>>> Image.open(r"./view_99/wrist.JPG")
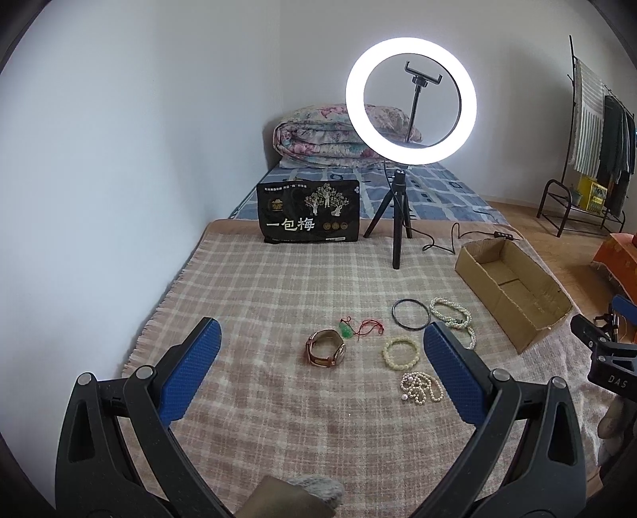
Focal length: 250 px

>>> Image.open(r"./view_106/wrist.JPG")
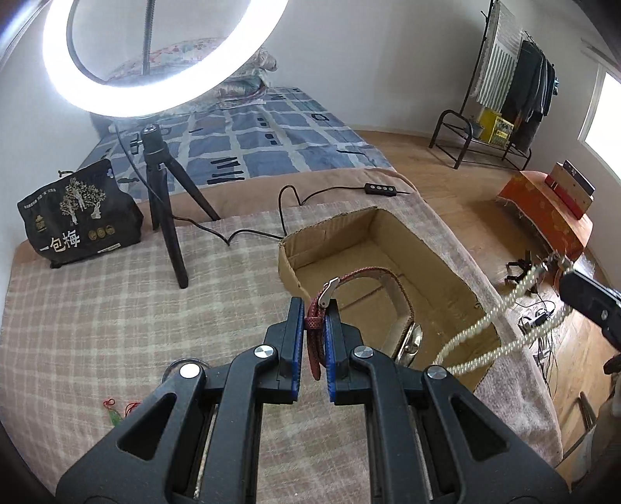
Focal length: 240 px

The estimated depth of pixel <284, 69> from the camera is 114cm.
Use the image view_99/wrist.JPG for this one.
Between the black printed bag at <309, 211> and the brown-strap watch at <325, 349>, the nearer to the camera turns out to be the brown-strap watch.
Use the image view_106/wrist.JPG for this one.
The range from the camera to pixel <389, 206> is 44cm.
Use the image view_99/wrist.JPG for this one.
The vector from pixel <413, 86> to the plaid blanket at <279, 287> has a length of 160cm.
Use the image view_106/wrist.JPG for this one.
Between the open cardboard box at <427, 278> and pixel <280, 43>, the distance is 144cm.
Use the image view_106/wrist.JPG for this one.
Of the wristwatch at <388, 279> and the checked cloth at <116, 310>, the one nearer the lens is the wristwatch.
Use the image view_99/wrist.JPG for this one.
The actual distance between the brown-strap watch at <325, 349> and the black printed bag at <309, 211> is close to 32cm.
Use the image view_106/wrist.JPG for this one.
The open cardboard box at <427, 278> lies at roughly 30cm from the camera.
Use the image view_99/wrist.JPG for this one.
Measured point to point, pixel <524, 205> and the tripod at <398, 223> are 207cm apart.
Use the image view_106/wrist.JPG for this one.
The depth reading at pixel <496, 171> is 171cm.
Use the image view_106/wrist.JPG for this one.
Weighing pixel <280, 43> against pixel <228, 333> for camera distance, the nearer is pixel <228, 333>.
